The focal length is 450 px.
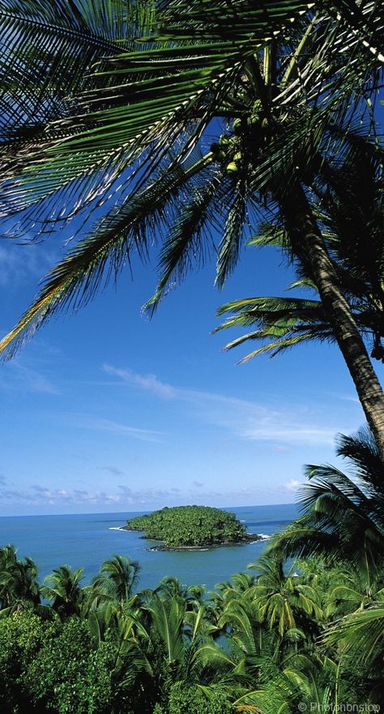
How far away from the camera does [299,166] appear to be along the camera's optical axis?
4.82m

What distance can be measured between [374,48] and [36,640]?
15634 millimetres

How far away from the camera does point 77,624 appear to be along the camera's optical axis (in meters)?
13.2

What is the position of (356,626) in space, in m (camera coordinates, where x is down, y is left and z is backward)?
(2.61, -1.59, -4.33)

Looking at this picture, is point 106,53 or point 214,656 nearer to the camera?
point 106,53

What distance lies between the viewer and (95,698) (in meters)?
10.2

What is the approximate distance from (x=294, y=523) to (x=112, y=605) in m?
14.8

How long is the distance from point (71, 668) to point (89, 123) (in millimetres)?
12876

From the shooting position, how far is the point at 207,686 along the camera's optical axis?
12.2 meters

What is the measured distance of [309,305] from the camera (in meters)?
8.87

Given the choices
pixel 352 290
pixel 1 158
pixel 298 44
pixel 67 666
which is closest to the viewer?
pixel 1 158

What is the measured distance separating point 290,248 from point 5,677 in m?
13.0

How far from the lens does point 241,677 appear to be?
12.7 metres

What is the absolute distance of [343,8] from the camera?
1.58 meters

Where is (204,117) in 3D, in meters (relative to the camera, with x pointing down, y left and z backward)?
(-0.94, -0.05, -1.75)

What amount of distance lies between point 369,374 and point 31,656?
13130 mm

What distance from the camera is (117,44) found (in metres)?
2.55

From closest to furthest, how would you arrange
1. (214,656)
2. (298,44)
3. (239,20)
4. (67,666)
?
(239,20)
(298,44)
(67,666)
(214,656)

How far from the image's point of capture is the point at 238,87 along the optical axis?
478 cm

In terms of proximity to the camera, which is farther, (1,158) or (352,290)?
(352,290)

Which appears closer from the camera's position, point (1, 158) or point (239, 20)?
point (239, 20)

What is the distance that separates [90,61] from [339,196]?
4723 mm

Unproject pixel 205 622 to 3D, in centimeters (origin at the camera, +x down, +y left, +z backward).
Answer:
(1239, -62, -2080)
